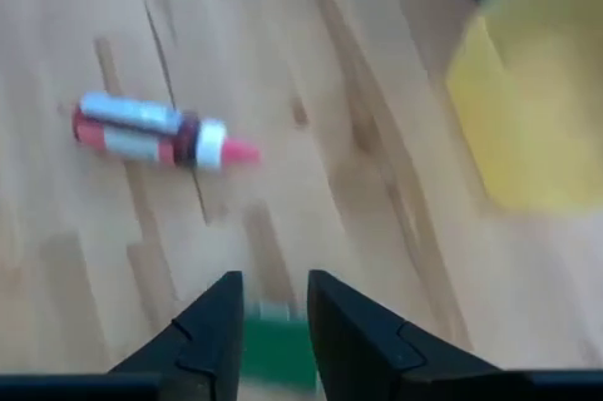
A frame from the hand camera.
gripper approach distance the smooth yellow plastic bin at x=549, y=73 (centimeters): 20.0
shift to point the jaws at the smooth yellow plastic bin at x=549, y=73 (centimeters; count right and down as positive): 19.8, -5.5
